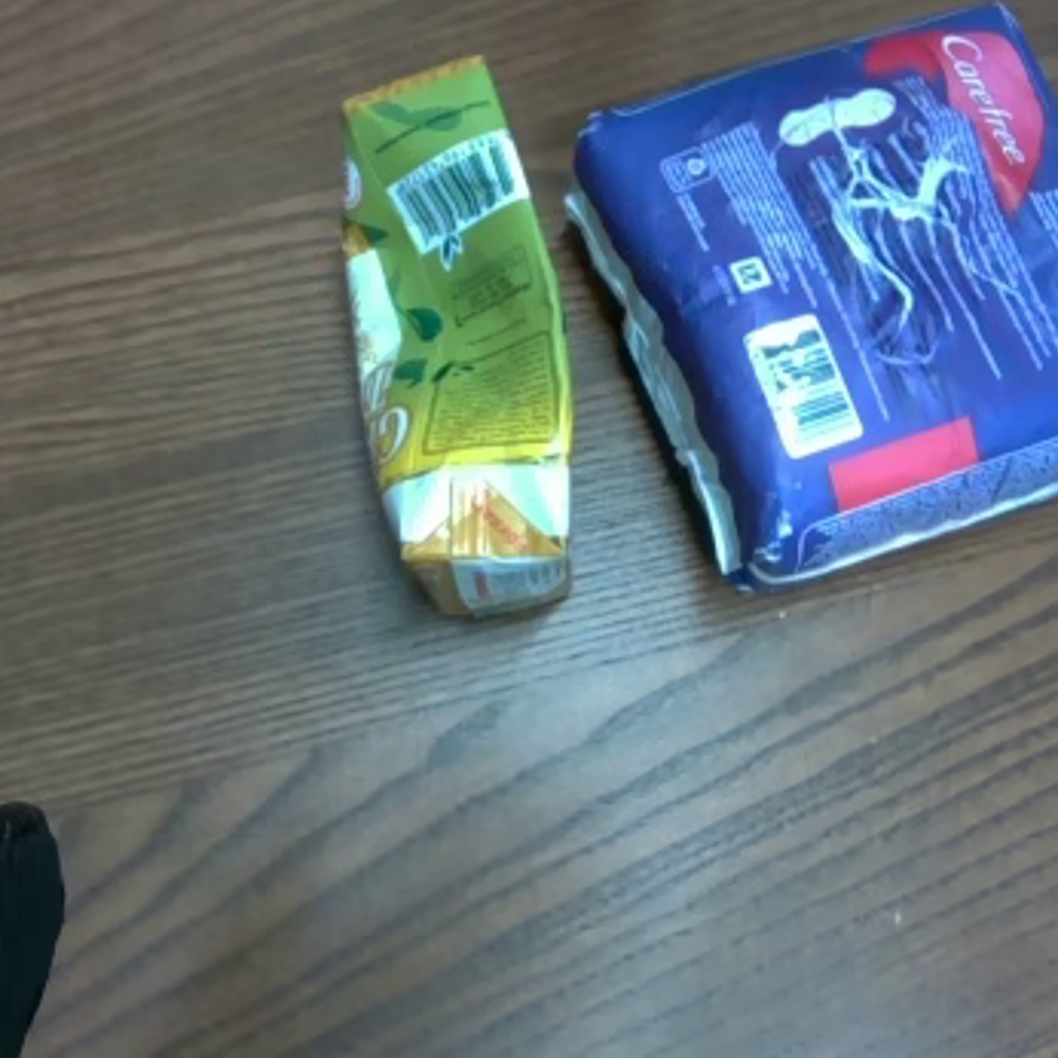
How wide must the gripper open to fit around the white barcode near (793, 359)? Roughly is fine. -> 2cm
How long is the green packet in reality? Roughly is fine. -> 14cm
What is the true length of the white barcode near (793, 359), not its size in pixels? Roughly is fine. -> 3cm
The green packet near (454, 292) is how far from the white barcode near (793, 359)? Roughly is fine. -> 8cm
